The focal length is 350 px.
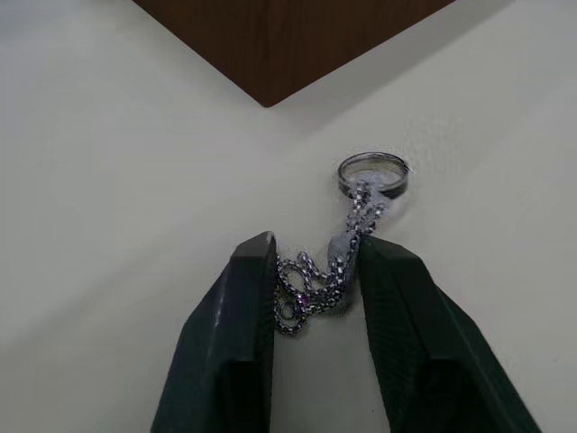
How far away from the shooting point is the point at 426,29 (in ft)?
0.55

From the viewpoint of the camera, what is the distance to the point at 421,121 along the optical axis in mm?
136

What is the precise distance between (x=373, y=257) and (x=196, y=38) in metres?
0.12

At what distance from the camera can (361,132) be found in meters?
0.13

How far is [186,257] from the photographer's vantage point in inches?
4.05

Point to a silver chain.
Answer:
(338, 269)

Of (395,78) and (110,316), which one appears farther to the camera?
(395,78)

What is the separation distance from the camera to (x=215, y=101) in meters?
0.14

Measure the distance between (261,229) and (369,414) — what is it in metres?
0.06

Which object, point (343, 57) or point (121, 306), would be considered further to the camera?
point (343, 57)

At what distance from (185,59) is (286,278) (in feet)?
0.36

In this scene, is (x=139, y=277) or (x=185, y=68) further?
(x=185, y=68)

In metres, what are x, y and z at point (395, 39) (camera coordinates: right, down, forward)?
(0.051, -0.082, 0.163)

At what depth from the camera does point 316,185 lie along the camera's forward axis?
0.12 meters

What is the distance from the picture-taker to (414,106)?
141 mm

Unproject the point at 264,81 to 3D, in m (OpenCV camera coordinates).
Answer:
(-0.008, -0.048, 0.126)

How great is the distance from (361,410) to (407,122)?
0.335 feet

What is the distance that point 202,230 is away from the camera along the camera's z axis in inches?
4.24
